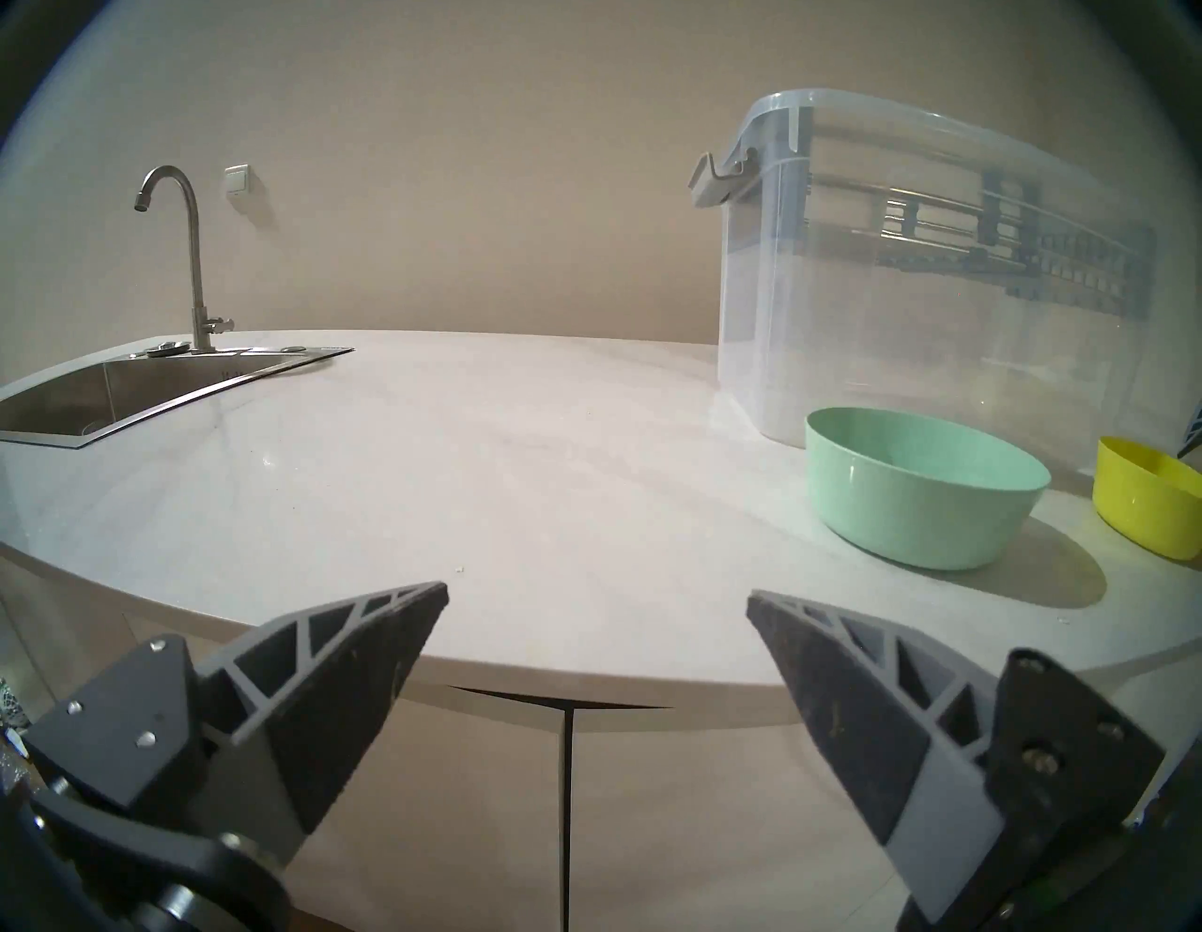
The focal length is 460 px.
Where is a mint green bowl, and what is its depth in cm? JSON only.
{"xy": [920, 490], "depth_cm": 16.6}
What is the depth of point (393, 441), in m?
0.309
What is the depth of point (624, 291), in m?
1.125
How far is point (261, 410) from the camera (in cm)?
36.8
